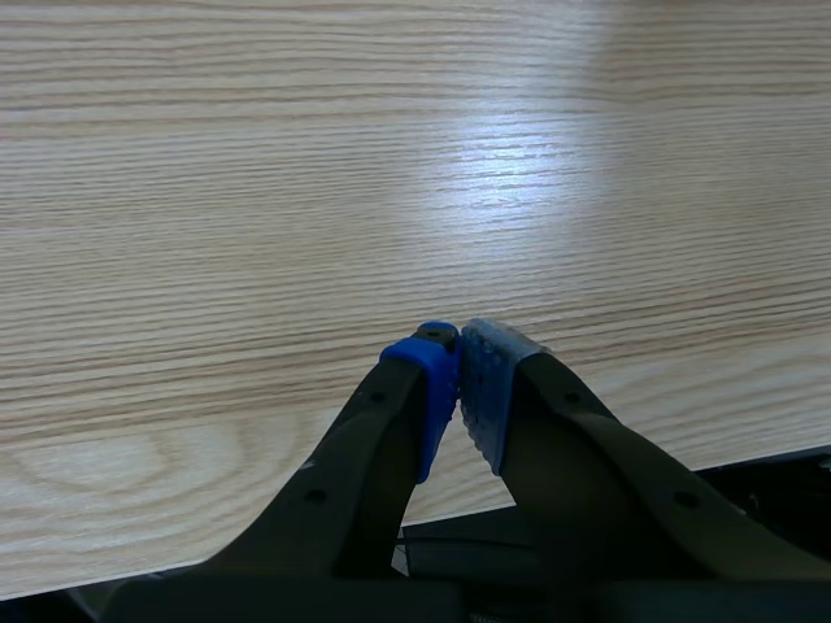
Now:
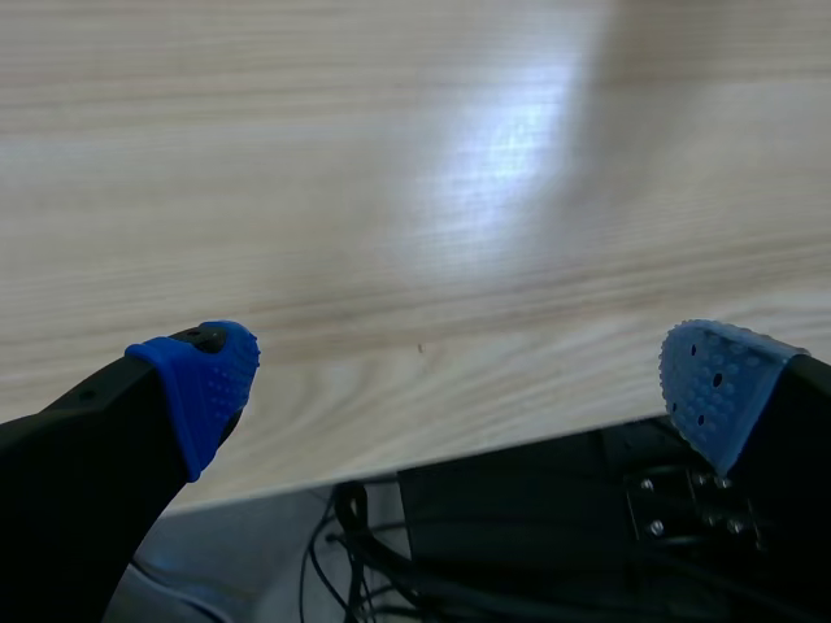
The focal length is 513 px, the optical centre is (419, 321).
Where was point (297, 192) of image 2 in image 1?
[296, 207]
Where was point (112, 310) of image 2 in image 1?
[83, 337]
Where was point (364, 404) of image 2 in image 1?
hidden
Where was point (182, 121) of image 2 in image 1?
[169, 122]
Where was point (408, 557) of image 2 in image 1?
[405, 572]
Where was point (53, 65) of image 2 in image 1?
[24, 53]
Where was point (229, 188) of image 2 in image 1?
[219, 201]
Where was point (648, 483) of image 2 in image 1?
hidden
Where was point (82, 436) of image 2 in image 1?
on the gripper
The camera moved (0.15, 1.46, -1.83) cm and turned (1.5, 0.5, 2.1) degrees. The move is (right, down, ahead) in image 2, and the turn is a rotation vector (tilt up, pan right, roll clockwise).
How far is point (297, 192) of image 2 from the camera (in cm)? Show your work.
Match in image 1: (296, 207)
Lens distortion: small
Corrected for the turn = (296, 207) rotated by (-1.5, -0.5, -2.1) degrees = (288, 225)
Parallax in y = 225 - 192 = 33 px
Pixels from centre = 225 - 321 = -96 px
Depth = (focal length × move down - pixels from centre × move ahead) / parallax = (513 × 1.46 - (-96) × (-1.83)) / 33 = (748.98 - 175.68) / 33 = 573.3 / 33 = 17.4 cm
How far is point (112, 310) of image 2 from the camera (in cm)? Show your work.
Match in image 1: (83, 337)
Lens distortion: small
Corrected for the turn = (83, 337) rotated by (-1.5, -0.5, -2.1) degrees = (77, 363)
Parallax in y = 363 - 310 = 53 px
Pixels from centre = 363 - 321 = 42 px
Depth = (focal length × move down - pixels from centre × move ahead) / parallax = (513 × 1.46 - 42 × (-1.83)) / 53 = (748.98 - (-76.86)) / 53 = 825.84 / 53 = 15.6 cm
